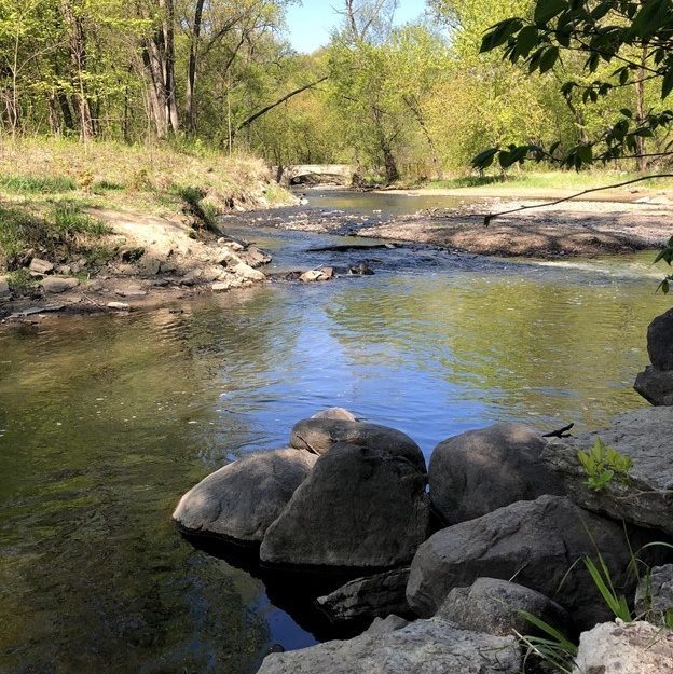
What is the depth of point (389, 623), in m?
3.678
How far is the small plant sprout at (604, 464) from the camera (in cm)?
245.7
